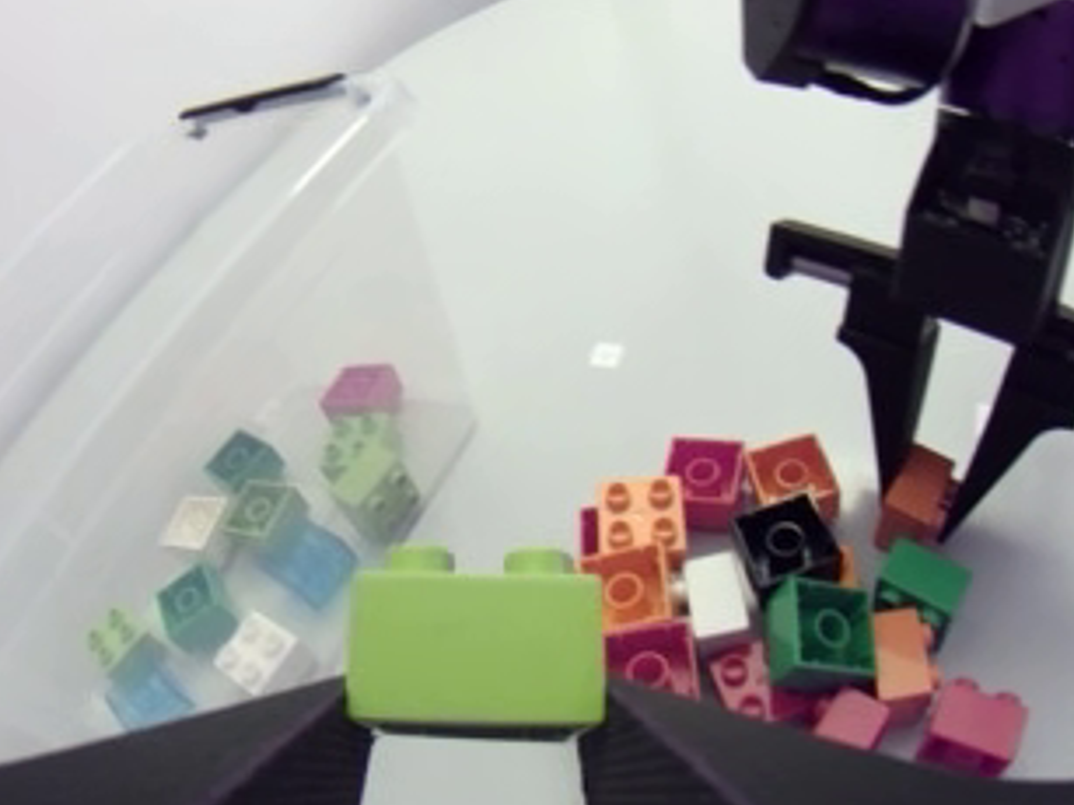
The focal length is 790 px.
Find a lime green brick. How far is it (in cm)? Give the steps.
Location: (477, 642)
Opposite edges: (348, 639), (603, 647)
Apparent span = √((603 − 348)² + (647 − 639)²) = 255 px
Actual span ≈ 3.0 cm
Distance = focal length × actual span ÷ apparent span = 790 × 3.0 ÷ 255 = 9.3 cm
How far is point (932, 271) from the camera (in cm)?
18.1
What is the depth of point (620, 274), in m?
0.435
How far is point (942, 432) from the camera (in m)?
0.304
